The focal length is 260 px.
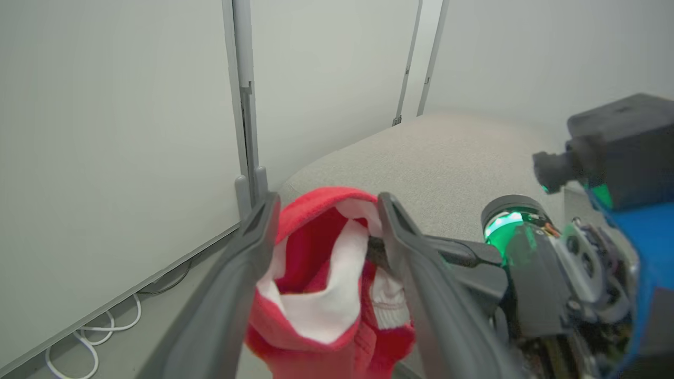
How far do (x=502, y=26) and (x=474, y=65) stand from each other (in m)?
0.18

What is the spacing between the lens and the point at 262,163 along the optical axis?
827 mm

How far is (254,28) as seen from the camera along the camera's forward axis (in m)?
0.64

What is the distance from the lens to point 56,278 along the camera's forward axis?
0.46m

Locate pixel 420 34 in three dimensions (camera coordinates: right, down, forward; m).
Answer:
(0.456, -0.782, 1.349)

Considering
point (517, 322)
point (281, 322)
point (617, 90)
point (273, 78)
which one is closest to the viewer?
point (281, 322)

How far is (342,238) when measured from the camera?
0.400 ft

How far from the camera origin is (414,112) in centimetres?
154.0

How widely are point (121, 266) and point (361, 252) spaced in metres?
0.68

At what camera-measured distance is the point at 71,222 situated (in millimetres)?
457

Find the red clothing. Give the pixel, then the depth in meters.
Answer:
[316, 202], 0.106 meters

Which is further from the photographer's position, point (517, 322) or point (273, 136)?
point (273, 136)

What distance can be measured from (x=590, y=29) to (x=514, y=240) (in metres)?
1.34

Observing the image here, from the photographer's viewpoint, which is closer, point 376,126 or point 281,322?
point 281,322

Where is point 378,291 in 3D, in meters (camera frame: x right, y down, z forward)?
(0.024, 0.060, 0.140)

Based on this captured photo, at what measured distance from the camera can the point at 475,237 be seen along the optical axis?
1.350ft

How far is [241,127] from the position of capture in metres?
0.71

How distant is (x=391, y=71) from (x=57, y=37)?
1261mm
